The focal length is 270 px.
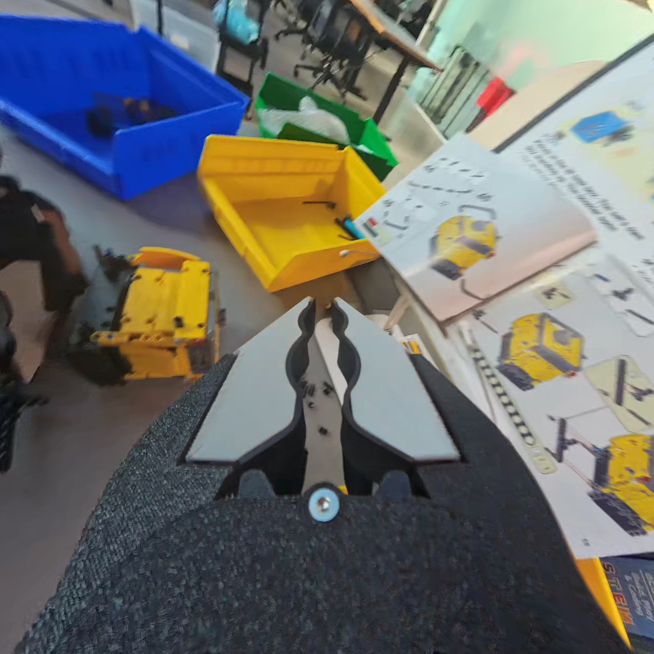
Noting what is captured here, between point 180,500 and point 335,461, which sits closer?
point 180,500

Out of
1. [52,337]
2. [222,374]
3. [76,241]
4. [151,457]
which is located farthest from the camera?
[76,241]

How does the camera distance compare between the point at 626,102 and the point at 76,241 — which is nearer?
the point at 626,102

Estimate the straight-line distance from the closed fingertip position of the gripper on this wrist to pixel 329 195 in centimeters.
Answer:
51.7

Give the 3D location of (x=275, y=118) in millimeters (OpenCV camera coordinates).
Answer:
(-95, -386, 506)

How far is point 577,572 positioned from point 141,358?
10.99 inches

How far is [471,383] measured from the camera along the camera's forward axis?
23.0cm

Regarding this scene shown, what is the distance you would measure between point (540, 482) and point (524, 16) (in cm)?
560.2

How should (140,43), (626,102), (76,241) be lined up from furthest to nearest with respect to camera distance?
(140,43) → (76,241) → (626,102)

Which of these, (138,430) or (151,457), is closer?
(151,457)

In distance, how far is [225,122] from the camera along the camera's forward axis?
46.8 cm

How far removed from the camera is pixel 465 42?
13.191 ft

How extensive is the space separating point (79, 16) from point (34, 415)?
10.154 ft

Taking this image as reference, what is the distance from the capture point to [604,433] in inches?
7.33

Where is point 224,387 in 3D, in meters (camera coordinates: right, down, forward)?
(-0.030, 0.018, 0.082)

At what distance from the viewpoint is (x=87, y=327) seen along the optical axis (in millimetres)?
208

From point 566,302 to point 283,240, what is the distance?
39.3 centimetres

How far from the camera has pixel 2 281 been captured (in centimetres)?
20.6

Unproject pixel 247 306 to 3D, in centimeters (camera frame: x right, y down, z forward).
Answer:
(-11.0, -2.9, 38.0)

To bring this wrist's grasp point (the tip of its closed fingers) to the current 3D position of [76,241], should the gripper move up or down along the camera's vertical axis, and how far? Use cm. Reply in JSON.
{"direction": "up", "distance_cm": 8.7}

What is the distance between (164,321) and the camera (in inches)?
9.24

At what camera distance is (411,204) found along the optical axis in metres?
0.282

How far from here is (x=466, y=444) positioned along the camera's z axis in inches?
2.62

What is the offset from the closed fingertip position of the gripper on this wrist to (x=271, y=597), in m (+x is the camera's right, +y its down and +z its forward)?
(-0.008, 0.055, -0.112)

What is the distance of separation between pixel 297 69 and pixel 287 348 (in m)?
4.260

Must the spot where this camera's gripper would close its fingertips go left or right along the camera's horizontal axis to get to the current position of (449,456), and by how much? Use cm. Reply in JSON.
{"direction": "right", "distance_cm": 2.9}

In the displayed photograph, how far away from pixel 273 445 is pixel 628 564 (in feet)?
1.486
